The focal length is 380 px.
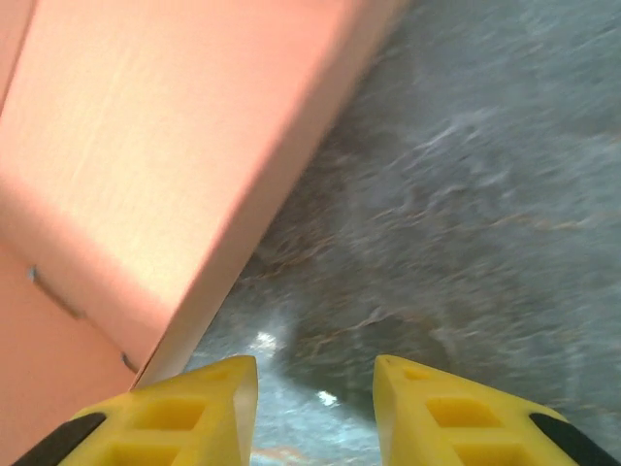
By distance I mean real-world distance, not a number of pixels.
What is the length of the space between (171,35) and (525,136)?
0.299ft

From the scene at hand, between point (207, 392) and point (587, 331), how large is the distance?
0.078m

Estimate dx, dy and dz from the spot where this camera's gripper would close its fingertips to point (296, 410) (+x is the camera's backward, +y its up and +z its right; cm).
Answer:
(-1.0, -1.4, -0.5)

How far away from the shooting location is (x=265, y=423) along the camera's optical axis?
10.7 centimetres

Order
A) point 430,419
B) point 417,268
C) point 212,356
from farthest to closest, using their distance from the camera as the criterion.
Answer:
point 212,356
point 417,268
point 430,419

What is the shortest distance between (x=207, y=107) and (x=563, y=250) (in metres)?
0.090

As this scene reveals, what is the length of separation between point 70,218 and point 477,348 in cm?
11.9

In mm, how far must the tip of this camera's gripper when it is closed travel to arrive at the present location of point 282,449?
31

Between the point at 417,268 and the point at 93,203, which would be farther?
the point at 93,203

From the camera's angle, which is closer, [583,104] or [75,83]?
[583,104]

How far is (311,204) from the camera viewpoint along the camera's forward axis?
9.6 cm

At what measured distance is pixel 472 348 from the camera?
0.284 feet

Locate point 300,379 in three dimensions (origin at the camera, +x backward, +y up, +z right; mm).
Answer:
(-102, -40, -4)

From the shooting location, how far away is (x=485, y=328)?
3.35 inches

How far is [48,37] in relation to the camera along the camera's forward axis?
0.114m

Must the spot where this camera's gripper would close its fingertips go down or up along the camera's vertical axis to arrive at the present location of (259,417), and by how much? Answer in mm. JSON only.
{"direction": "down", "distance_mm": 18}

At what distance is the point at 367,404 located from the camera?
0.317 feet

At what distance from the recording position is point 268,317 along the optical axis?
0.338ft

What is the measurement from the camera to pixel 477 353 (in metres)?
0.086

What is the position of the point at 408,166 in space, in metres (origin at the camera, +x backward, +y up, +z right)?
(-0.087, 0.014, 0.022)

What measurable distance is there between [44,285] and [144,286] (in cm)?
4.1

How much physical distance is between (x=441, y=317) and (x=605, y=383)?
0.114ft

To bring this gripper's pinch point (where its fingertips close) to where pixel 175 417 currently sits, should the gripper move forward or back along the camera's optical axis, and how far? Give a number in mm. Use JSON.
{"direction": "back", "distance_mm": 21}

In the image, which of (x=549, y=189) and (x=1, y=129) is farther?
(x=1, y=129)

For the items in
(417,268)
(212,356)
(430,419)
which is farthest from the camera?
(212,356)

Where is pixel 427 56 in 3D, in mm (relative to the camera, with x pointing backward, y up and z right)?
(-83, 38, 25)

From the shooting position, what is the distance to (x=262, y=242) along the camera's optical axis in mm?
101
